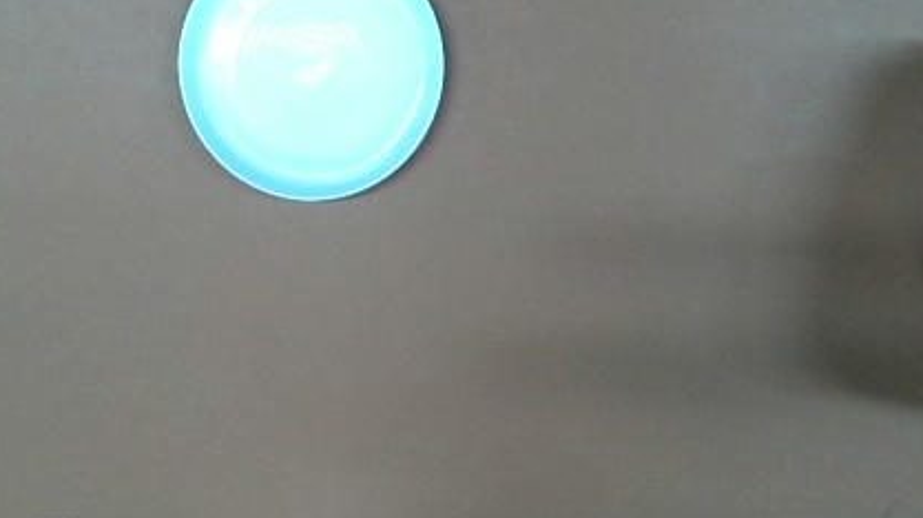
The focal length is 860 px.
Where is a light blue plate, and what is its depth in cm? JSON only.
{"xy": [308, 43], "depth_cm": 59.6}
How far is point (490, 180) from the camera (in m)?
0.61
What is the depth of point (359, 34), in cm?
59.3
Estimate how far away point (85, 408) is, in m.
0.66
